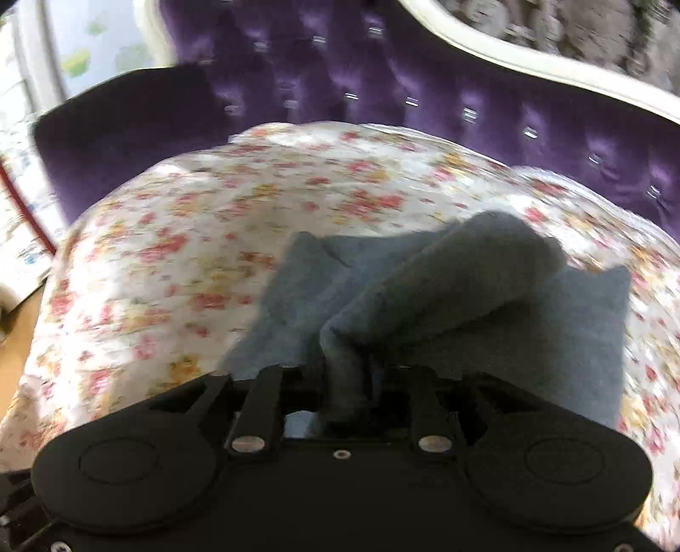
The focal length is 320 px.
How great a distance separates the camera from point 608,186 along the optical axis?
0.280 m

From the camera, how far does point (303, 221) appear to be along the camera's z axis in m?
0.275

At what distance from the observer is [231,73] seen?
0.422 meters

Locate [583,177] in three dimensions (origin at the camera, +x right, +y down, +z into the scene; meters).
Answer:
(0.303, -0.129, 0.302)

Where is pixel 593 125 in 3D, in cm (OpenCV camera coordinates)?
(30.5, -19.0, 26.2)

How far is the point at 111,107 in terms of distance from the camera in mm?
334

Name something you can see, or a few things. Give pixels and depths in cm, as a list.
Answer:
- grey garment (425, 297): 12.4 cm

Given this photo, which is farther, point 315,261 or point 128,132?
point 128,132

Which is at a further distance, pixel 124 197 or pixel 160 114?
pixel 160 114

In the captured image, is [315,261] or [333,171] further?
[333,171]

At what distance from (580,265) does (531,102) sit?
0.233 meters

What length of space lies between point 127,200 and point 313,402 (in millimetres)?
398

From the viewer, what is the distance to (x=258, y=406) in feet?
0.229

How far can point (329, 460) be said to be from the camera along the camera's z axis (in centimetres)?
5.3

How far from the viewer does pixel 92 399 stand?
0.576 ft

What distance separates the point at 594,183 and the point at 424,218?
0.254m

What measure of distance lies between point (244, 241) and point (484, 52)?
39.1 cm

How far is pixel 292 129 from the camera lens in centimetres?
42.0
